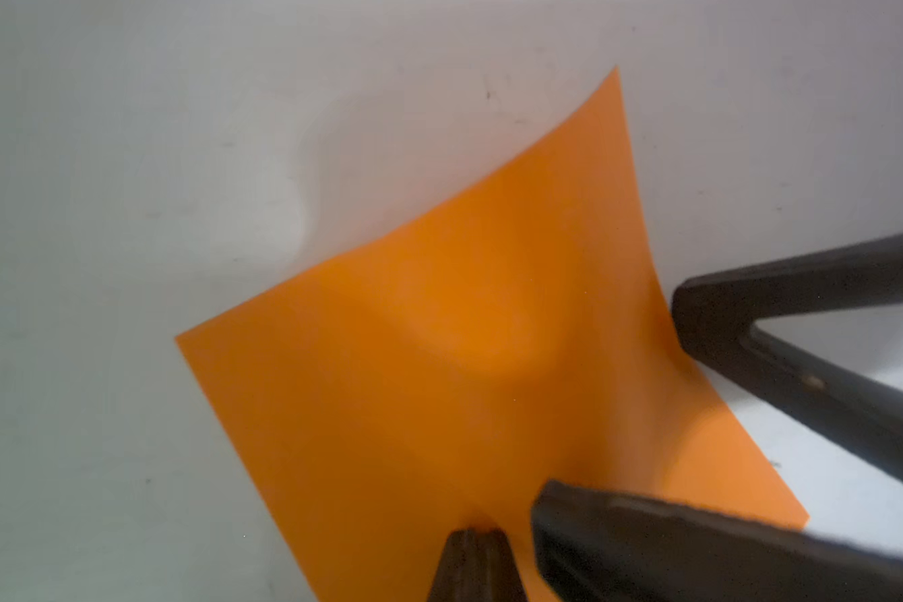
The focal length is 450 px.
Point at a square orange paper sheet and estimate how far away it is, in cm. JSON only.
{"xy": [465, 363], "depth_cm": 9.4}
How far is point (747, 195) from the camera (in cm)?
10.7
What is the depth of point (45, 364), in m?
0.079
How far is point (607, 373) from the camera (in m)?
0.099
